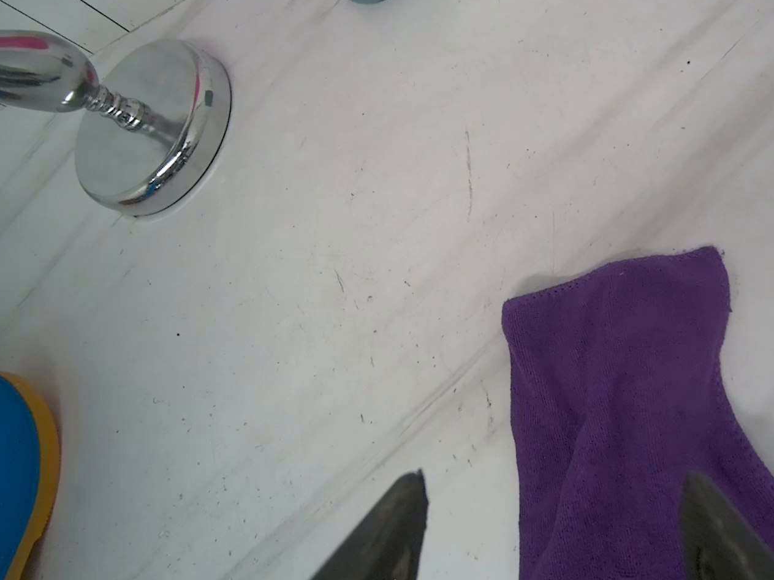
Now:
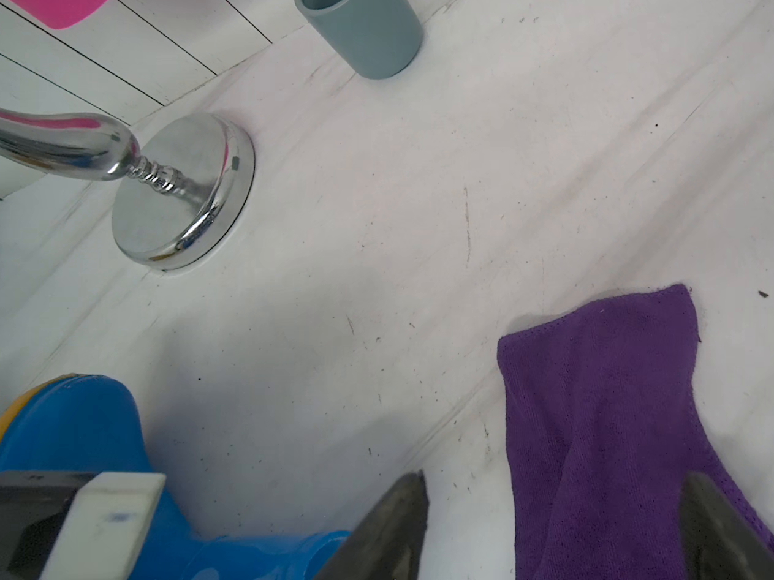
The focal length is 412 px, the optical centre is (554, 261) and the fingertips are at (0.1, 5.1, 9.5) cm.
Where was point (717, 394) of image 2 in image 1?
[748, 369]
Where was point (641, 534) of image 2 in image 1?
[661, 521]
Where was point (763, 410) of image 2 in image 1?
out of view
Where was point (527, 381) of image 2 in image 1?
[535, 349]
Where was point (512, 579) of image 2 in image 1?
[515, 558]
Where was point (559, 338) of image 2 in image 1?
[572, 303]
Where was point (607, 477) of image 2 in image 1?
[623, 458]
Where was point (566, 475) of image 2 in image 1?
[577, 453]
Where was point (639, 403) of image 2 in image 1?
[661, 378]
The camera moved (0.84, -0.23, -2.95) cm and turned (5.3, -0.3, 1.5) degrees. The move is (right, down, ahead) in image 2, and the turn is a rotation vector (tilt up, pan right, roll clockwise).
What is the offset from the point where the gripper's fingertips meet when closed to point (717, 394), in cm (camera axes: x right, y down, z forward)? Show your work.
Same point in image 1: (748, 369)
Lens distortion: small
Corrected for the turn = (748, 369) rotated by (-5.3, 0.3, -1.5) degrees = (760, 406)
Parallax in x = 760 - 717 = 43 px
Pixels from centre = 760 - 554 = 206 px
Depth = (focal length × move right - pixels from centre × move ahead) / parallax = (412 × 0.84 - 206 × (-2.95)) / 43 = (346.08 - (-607.7)) / 43 = 953.78 / 43 = 22.2 cm
Right of the camera ≈ 8.8 cm
Down from the camera ≈ 6.7 cm
Offset = (right, down, depth) - fingertips = (8.8, 6.7, 22.2) - (0.1, 5.1, 9.5) = (8.7, 1.6, 12.7) cm
Between the fingers? no
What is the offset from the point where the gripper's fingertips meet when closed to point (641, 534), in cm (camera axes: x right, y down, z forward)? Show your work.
Same point in image 1: (661, 521)
Lens distortion: small
Corrected for the turn = (661, 521) rotated by (-5.3, 0.3, -1.5) degrees = (678, 575)
Parallax in y = 575 - 534 = 41 px
Pixels from centre = 575 - 261 = 314 px
Depth = (focal length × move down - pixels from centre × move ahead) / parallax = (412 × (-0.23) - 314 × (-2.95)) / 41 = (-94.76 - (-926.3)) / 41 = 831.54 / 41 = 20.3 cm
Right of the camera ≈ 4.3 cm
Down from the camera ≈ 12.6 cm
Offset = (right, down, depth) - fingertips = (4.3, 12.6, 20.3) - (0.1, 5.1, 9.5) = (4.2, 7.5, 10.8) cm
Between the fingers? no
